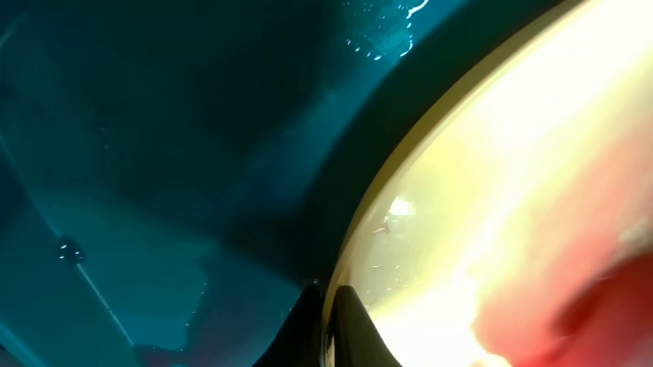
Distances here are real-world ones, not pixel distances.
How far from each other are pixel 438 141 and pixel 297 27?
3.8cm

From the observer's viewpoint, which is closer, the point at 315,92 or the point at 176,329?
the point at 315,92

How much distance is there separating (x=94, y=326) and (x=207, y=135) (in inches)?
2.82

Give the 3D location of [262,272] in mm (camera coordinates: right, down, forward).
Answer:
(-19, 25, 96)

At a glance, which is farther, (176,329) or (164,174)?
(176,329)

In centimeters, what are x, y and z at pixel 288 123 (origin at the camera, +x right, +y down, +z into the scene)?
(-0.9, -1.3, 7.2)

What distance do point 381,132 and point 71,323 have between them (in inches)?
3.84

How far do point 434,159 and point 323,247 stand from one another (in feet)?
0.12

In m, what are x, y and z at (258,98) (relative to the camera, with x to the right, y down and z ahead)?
(-0.014, -0.018, 0.068)

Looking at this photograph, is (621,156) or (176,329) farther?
(176,329)

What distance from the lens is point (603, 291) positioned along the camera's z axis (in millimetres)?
111

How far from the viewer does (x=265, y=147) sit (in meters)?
0.07

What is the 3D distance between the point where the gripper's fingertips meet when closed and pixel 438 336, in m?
0.05

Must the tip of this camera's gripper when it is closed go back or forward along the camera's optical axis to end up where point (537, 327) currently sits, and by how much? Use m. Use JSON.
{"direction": "forward", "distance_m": 0.024}

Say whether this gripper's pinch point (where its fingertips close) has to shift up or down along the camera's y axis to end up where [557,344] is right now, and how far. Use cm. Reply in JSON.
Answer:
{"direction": "down", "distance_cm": 2.8}

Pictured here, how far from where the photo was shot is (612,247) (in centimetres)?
10.0

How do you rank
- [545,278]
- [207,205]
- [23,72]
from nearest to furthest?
[23,72] < [207,205] < [545,278]

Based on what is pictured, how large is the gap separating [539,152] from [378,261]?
48 millimetres

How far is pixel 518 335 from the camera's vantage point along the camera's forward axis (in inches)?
4.75

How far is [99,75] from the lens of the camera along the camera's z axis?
6.2 centimetres

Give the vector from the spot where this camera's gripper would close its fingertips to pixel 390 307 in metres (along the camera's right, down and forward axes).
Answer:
(0.020, 0.004, 0.007)

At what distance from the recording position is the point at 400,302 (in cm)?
10.1

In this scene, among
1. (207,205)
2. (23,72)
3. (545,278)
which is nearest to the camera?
(23,72)

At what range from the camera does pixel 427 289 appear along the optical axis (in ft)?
0.33

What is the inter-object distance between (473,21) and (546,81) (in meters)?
0.02

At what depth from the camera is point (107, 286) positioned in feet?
0.30

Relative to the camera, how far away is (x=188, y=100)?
6.7cm
